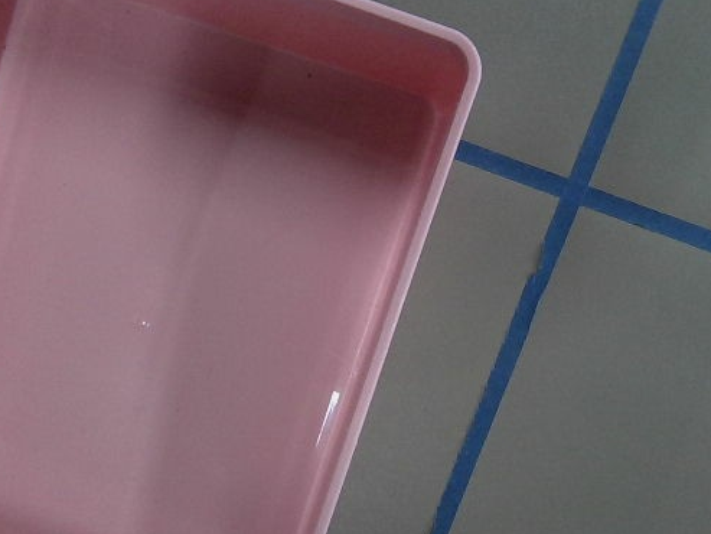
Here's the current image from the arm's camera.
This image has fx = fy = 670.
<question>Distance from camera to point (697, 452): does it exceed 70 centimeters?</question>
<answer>no</answer>
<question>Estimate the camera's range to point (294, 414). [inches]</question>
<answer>13.8 inches</answer>
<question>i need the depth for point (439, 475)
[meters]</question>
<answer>0.349 meters</answer>
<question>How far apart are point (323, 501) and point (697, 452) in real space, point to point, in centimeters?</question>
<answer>20.2 centimeters</answer>
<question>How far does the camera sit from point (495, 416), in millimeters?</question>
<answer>343 millimeters</answer>
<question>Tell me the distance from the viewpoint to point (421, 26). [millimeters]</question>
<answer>225 millimeters</answer>
